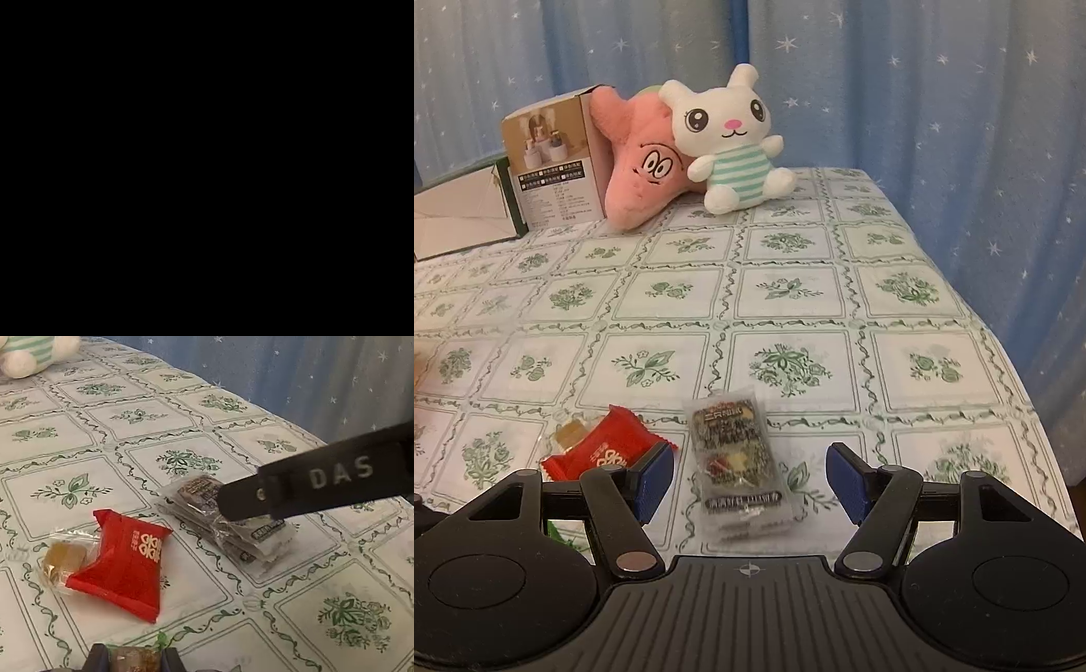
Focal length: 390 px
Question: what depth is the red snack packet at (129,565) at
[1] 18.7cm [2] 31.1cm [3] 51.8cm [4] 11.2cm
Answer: [1] 18.7cm

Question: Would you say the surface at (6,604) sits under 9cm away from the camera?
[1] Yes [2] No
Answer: [2] No

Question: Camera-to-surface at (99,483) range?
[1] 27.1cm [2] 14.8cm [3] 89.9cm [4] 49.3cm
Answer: [1] 27.1cm

